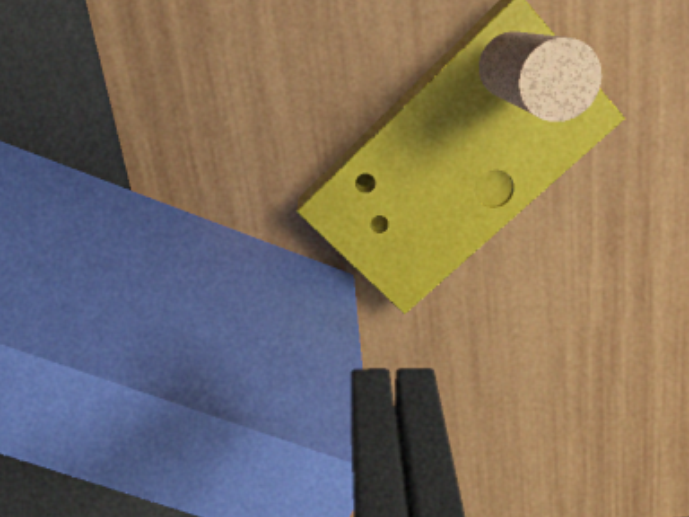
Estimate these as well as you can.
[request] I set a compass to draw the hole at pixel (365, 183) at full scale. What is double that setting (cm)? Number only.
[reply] 0.9
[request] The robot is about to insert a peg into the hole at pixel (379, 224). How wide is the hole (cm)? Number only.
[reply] 0.8
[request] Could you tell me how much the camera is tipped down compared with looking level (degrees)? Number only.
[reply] 71
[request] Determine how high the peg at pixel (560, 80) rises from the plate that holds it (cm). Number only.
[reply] 6.5
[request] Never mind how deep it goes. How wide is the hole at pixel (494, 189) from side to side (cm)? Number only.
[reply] 1.7
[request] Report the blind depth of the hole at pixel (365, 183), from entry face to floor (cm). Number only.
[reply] 1.4
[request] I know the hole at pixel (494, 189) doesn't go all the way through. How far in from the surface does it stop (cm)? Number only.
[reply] 0.4
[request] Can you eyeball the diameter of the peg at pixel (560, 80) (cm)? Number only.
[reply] 2.6
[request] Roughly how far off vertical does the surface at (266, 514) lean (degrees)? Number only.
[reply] 90
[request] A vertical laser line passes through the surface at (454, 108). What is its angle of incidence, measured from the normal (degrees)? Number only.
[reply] 0
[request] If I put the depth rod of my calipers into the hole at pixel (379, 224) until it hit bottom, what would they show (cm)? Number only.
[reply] 0.9
